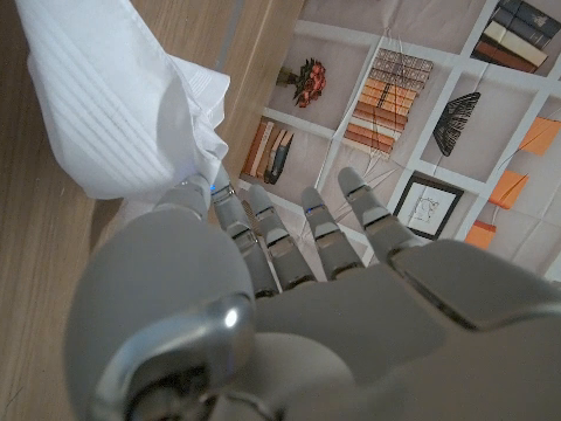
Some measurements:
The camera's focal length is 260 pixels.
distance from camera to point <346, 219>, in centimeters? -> It's 59.9 cm away.
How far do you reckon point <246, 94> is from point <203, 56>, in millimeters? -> Somewhere around 166 mm.
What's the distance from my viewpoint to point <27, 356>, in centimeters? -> 25.4 cm or so.
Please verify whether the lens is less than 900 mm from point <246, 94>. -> Yes
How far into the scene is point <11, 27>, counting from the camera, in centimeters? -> It's roughly 15.2 cm from the lens.
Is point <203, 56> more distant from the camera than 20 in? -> No
